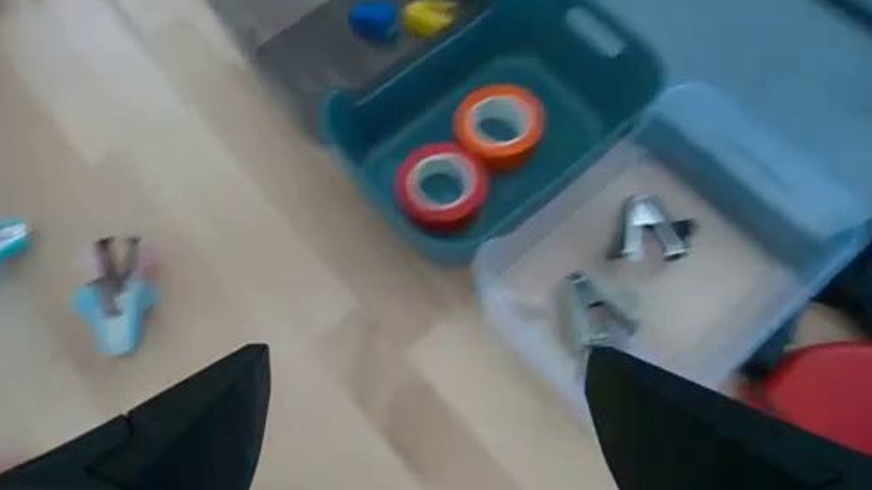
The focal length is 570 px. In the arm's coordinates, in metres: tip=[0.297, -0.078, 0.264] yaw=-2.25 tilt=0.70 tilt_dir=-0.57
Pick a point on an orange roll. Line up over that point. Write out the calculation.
Orange roll: at (501, 103)
Where the gripper would land: (437, 443)
Offset right in the image ≈ 0.055 m
Offset up in the image ≈ 0.241 m
Image right, in the arm's axes = (cos(yaw), sin(yaw)) = (cos(-2.25), sin(-2.25)) = (-0.628, -0.778)
Image up, in the arm's axes = (-sin(yaw), cos(yaw)) = (0.778, -0.628)
Move = offset right · image right + offset up · image up = 0.055 · (-0.628, -0.778) + 0.241 · (0.778, -0.628) = (0.153, -0.194) m
New position = tip + move = (0.297, -0.078) + (0.153, -0.194) = (0.450, -0.272) m
Length of the move = √(0.153² + (-0.194)²) = 0.247 m
Lined up to begin with (within 0.02 m)? 0.247 ≥ 0.02, so no
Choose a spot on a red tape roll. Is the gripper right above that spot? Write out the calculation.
Red tape roll: at (436, 160)
Where the gripper would land: (437, 443)
Offset right in the image ≈ 0.005 m
Offset up in the image ≈ 0.196 m
Image right, in the arm's axes = (cos(yaw), sin(yaw)) = (cos(-2.25), sin(-2.25)) = (-0.628, -0.778)
Image up, in the arm's axes = (-sin(yaw), cos(yaw)) = (0.778, -0.628)
Move = offset right · image right + offset up · image up = 0.005 · (-0.628, -0.778) + 0.196 · (0.778, -0.628) = (0.149, -0.127) m
New position = tip + move = (0.297, -0.078) + (0.149, -0.127) = (0.446, -0.205) m
Length of the move = √(0.149² + (-0.127)²) = 0.196 m
Lined up (within 0.02 m)? 0.196 ≥ 0.02, so no
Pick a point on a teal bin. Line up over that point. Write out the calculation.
Teal bin: at (544, 42)
Where the gripper would land: (437, 443)
Offset right in the image ≈ 0.091 m
Offset up in the image ≈ 0.293 m
Image right, in the arm's axes = (cos(yaw), sin(yaw)) = (cos(-2.25), sin(-2.25)) = (-0.628, -0.778)
Image up, in the arm's axes = (-sin(yaw), cos(yaw)) = (0.778, -0.628)
Move = offset right · image right + offset up · image up = 0.091 · (-0.628, -0.778) + 0.293 · (0.778, -0.628) = (0.171, -0.255) m
New position = tip + move = (0.297, -0.078) + (0.171, -0.255) = (0.468, -0.333) m
Length of the move = √(0.171² + (-0.255)²) = 0.307 m
Lined up to begin with (within 0.02 m)? 0.307 ≥ 0.02, so no
